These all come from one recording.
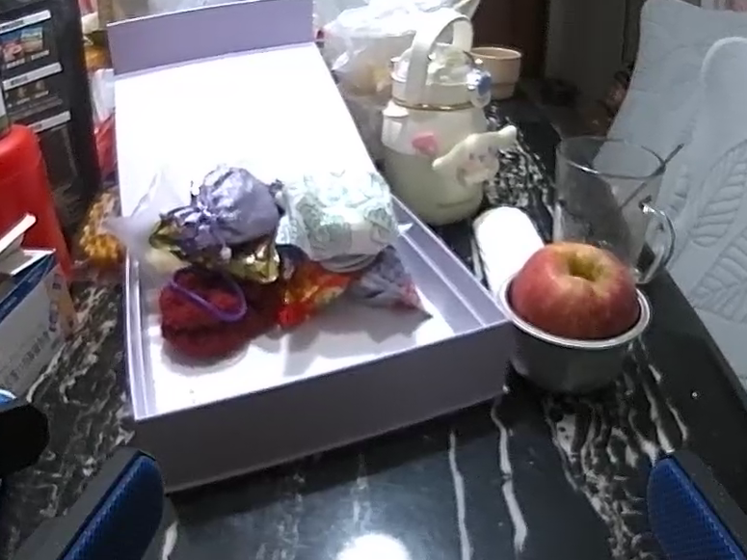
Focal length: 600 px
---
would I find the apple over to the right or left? right
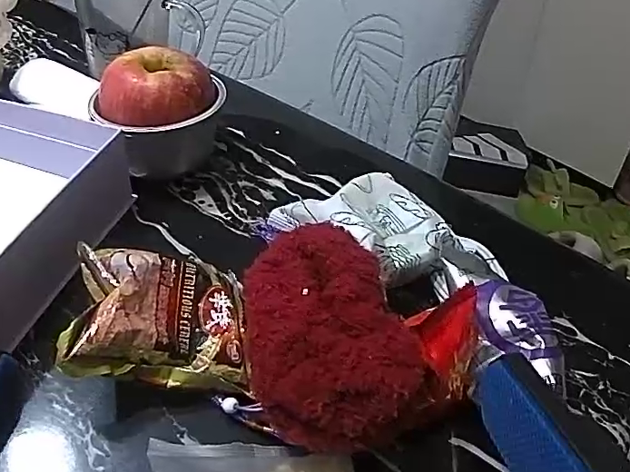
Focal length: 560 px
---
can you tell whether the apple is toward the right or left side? left
